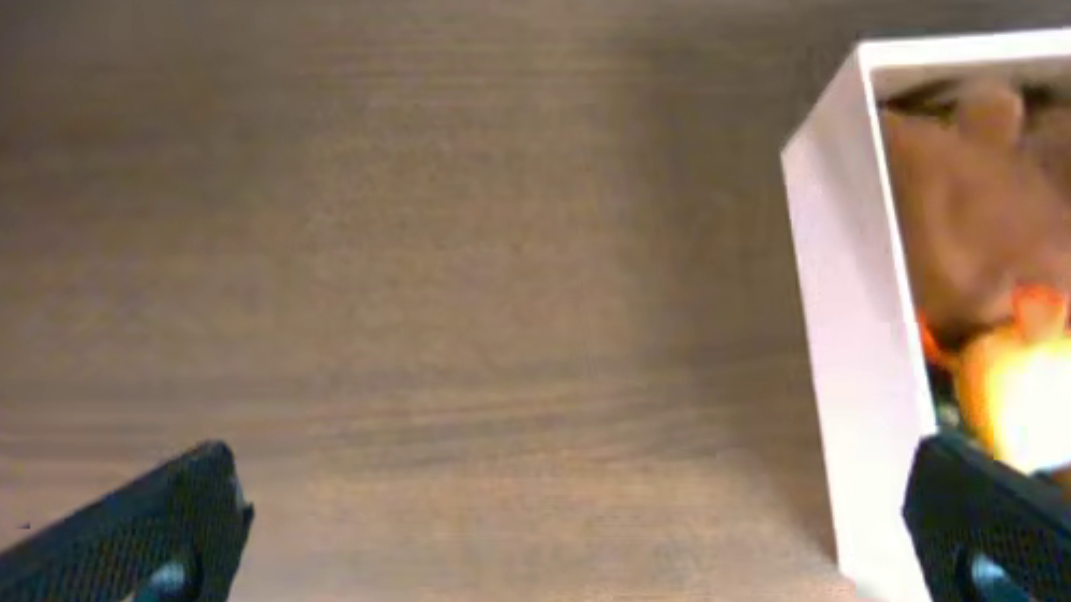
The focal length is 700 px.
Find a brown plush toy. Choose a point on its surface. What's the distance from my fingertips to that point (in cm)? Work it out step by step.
Where the fingertips would meet: at (578, 476), depth ≈ 9.5 cm
Brown plush toy: at (1022, 175), depth ≈ 24.7 cm
Ahead = object depth - fingertip depth = 24.7 - 9.5 = 15.2 cm
Right of the fingertips ≈ 15.7 cm
Down from the fingertips ≈ -5.3 cm
Straight-line distance = √(ahead² + right² + down²) = √(15.2² + 15.7² + (-5.3)²) = 22.5 cm
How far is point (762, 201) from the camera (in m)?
0.333
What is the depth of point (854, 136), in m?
0.248
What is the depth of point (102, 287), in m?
0.331
